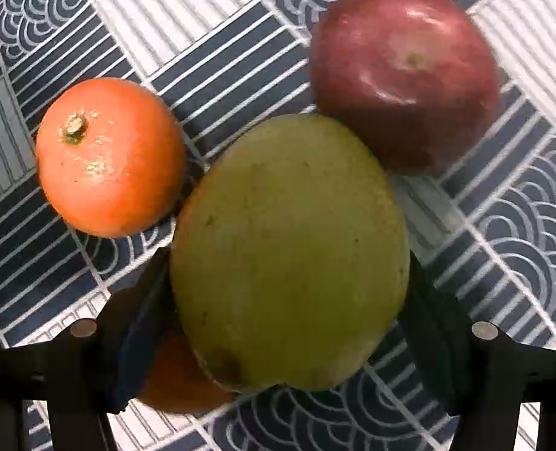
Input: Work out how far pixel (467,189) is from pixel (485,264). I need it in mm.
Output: The actual distance between pixel (467,189) and pixel (485,264) is close to 35 mm.
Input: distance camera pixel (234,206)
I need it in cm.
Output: The range from the camera to pixel (234,206) is 8.8 cm.
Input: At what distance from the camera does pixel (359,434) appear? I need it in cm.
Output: Along the camera's viewing axis, pixel (359,434) is 13.7 cm out.
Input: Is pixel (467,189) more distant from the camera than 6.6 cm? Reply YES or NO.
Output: YES
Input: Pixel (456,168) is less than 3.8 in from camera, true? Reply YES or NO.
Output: NO
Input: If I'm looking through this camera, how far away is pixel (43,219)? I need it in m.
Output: Along the camera's viewing axis, pixel (43,219) is 0.164 m out.
